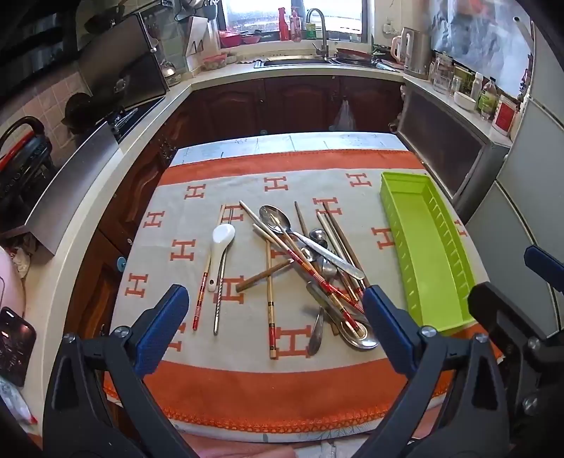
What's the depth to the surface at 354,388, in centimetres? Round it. 20 centimetres
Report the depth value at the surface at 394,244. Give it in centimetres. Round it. 32 centimetres
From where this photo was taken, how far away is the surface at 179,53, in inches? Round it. 31 inches
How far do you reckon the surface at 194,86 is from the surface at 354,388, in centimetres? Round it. 115 centimetres
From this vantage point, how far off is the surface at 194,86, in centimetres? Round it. 82 centimetres
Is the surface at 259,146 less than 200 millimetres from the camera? No
